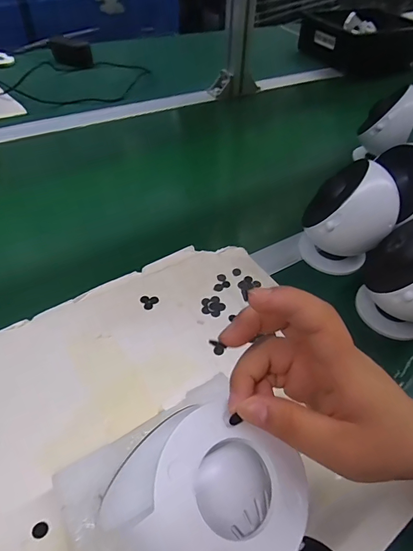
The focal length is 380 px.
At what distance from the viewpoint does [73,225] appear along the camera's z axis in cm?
124.0

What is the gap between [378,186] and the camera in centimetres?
39.7

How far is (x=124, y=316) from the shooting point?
1.342 feet

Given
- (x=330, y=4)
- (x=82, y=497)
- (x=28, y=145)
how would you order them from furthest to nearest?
1. (x=330, y=4)
2. (x=28, y=145)
3. (x=82, y=497)

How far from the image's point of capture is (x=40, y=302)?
1253 millimetres

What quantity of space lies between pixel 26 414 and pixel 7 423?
1.5 centimetres

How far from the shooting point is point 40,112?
730mm

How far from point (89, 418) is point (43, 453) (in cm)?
4.2

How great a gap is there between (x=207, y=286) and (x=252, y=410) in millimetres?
254

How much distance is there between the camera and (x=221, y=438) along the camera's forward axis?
19.6cm

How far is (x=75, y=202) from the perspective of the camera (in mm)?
1222

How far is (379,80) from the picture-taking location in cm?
124.2

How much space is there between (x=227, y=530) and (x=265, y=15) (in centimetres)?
157.7

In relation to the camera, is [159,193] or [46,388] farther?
[159,193]

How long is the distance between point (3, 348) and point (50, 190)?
0.925 meters

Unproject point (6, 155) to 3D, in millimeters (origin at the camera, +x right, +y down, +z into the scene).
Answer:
(-543, -324, 1138)

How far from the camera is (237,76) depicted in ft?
2.651

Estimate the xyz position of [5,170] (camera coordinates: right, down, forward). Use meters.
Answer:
(-0.552, -0.286, 1.148)

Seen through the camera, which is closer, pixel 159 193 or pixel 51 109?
pixel 51 109

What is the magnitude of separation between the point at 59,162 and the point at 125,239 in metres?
0.281

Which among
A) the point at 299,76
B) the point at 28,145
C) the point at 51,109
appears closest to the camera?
the point at 51,109

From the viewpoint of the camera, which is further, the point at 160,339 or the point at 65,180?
the point at 65,180

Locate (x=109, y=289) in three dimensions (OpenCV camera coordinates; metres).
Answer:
(-0.103, 0.017, 0.425)
